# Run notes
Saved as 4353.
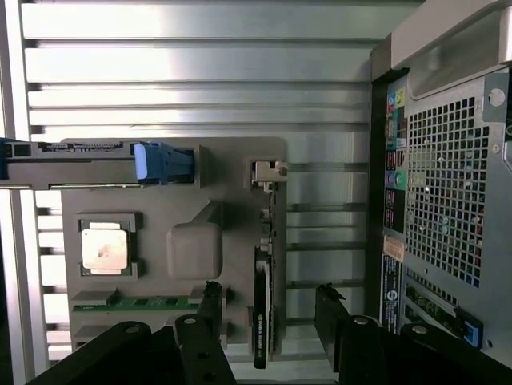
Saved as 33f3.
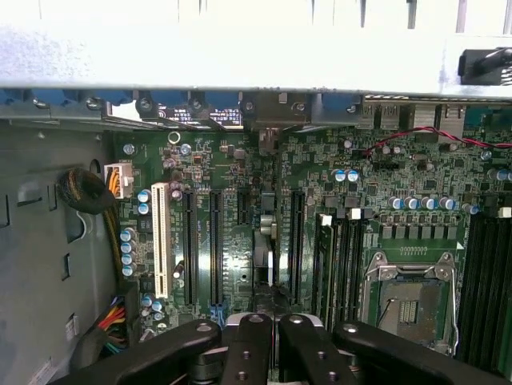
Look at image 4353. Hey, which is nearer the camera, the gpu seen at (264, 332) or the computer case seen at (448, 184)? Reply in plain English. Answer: The computer case.
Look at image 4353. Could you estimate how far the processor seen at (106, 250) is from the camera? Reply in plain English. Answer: The depth is 291 millimeters.
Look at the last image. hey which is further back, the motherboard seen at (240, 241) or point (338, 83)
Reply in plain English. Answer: It would be the motherboard seen at (240, 241).
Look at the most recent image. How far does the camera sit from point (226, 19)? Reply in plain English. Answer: Its depth is about 234 millimeters.
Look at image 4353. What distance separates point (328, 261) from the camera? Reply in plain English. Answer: It's 322 millimeters away.
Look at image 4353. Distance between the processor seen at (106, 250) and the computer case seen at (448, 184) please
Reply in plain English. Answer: roughly 285 millimeters
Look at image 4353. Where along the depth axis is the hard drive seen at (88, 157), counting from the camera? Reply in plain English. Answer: Roughly 154 millimeters from the viewpoint.
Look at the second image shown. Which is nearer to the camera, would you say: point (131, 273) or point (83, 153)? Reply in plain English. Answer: That would be point (83, 153).
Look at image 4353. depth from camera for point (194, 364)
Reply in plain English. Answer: Roughly 79 millimeters.
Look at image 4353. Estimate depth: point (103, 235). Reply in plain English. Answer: The camera is 290 millimeters from point (103, 235).
